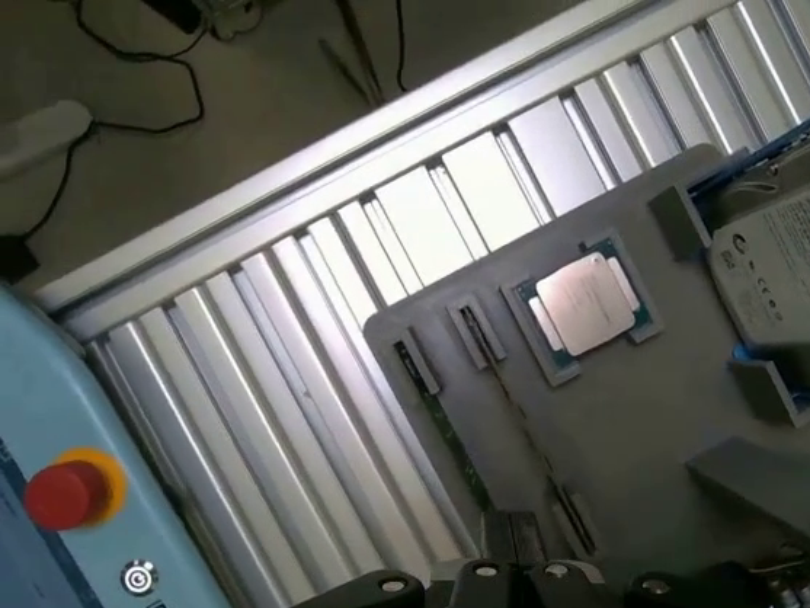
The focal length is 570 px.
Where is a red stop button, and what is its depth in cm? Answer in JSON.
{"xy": [66, 495], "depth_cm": 24.3}
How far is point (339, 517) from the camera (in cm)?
30.7
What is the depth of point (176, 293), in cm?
30.3
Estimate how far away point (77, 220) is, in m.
1.121
